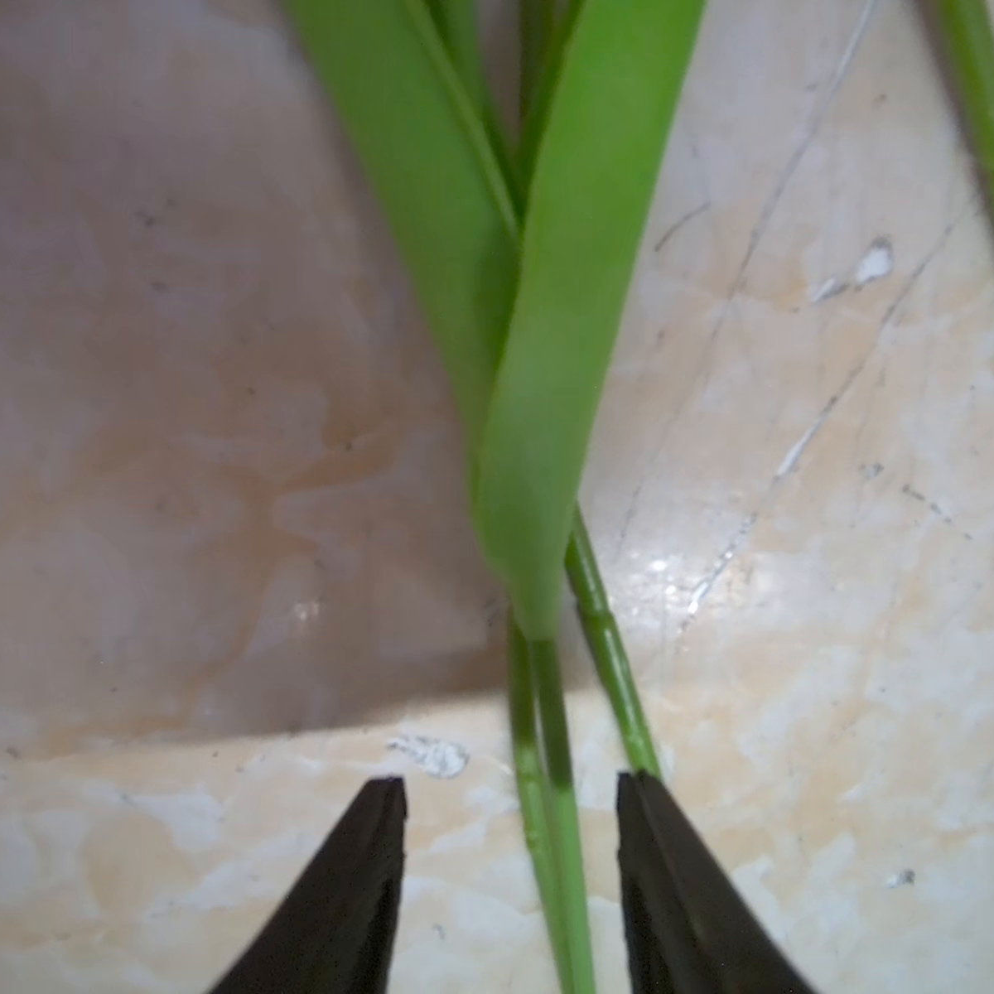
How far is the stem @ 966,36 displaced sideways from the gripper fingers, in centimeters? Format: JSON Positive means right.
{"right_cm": 7.2}
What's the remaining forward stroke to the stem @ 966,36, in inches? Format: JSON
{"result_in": 1.8}
